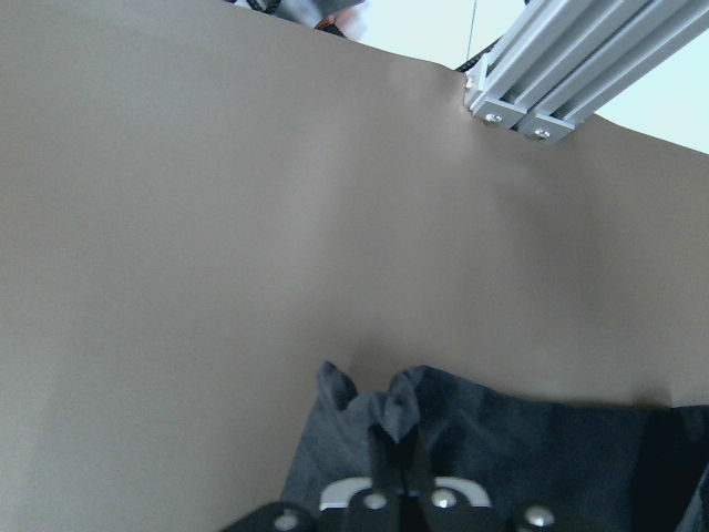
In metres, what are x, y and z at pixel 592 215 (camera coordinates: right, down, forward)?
(0.145, -0.033, 0.315)

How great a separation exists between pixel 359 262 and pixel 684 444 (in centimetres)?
18.9

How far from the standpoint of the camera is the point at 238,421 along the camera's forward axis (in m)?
0.234

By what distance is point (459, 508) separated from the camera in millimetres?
111

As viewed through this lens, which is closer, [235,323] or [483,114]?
[235,323]

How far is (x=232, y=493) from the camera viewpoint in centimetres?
22.5

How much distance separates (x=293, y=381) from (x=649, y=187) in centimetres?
25.8

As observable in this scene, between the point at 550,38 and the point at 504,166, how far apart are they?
0.075m

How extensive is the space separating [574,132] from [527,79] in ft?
0.188

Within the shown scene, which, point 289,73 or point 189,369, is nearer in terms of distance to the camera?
point 189,369

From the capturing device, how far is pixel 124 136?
259 millimetres

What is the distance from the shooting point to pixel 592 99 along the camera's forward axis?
0.957 feet

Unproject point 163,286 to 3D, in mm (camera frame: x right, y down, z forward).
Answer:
(-91, 8, 244)

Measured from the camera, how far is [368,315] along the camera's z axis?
0.264 m

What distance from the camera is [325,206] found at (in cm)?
27.5

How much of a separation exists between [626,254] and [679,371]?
75 millimetres

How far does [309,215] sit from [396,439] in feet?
0.501

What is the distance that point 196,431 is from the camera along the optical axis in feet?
0.751

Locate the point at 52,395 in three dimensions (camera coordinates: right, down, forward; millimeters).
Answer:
(-129, 54, 220)

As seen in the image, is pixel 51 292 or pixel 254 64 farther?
pixel 254 64

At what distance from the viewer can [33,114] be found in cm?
25.1
